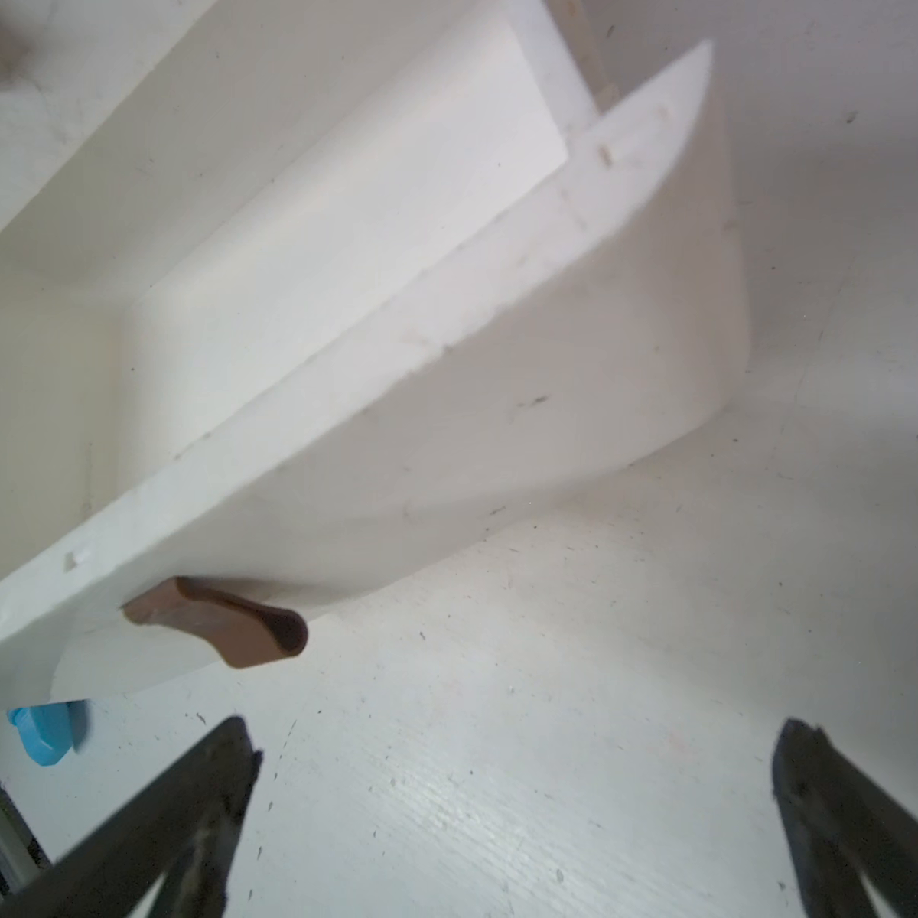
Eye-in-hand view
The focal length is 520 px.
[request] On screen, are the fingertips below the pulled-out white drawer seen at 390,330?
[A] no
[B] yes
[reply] B
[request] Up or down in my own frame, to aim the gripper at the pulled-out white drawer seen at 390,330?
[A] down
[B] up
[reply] B
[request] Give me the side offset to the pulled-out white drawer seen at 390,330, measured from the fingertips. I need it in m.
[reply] 0.017 meters left
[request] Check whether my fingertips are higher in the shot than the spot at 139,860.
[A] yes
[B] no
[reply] A
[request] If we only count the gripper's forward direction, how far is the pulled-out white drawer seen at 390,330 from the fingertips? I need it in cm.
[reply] 1.1 centimeters
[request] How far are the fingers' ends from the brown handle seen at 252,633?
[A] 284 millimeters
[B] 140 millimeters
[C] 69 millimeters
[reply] C
